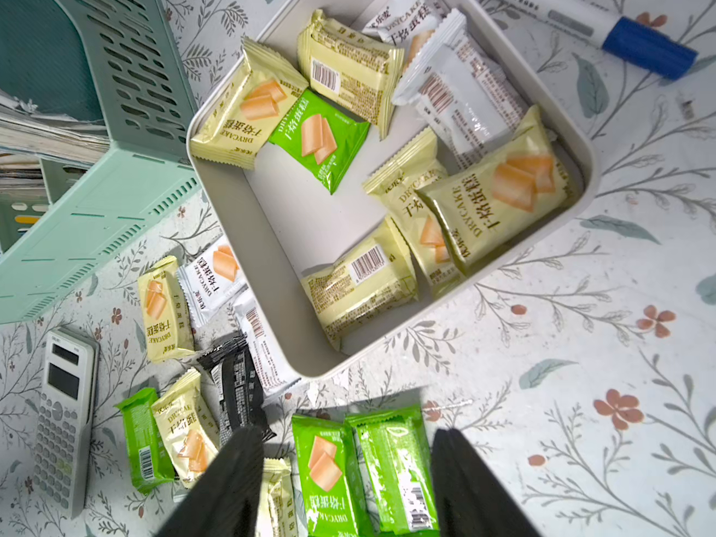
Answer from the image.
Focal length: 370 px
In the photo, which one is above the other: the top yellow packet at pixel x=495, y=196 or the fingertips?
the top yellow packet at pixel x=495, y=196

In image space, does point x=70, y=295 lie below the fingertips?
nope

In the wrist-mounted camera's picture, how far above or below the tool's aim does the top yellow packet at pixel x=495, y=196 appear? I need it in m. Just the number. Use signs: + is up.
+0.022

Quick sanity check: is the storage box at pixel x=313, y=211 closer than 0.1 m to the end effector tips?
nope

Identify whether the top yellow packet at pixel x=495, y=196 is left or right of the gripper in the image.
right

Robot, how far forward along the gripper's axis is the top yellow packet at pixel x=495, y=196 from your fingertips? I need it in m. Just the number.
0.112

